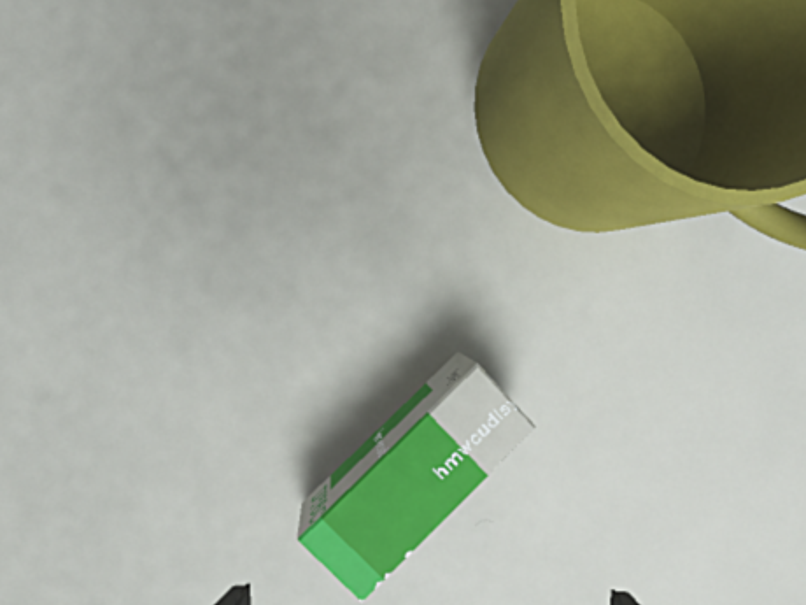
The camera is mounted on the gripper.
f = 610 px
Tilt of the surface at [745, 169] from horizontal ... 90°
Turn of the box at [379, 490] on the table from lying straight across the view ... 43°
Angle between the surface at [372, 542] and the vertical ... 90°
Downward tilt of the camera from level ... 83°
